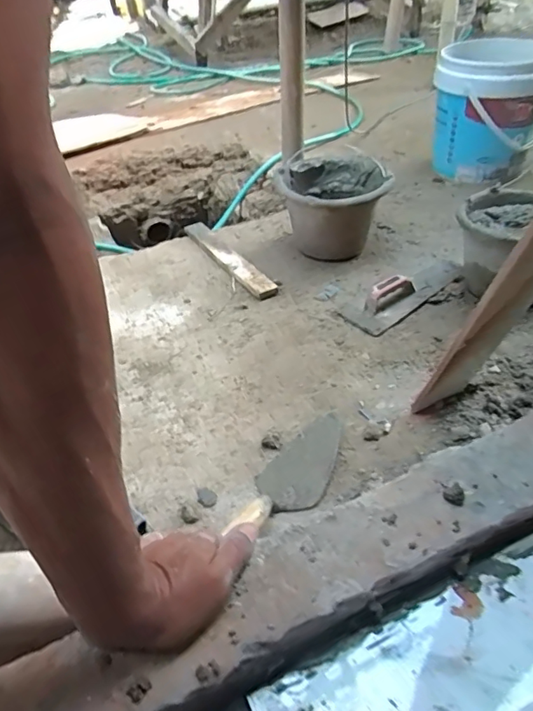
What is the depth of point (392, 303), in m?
0.975
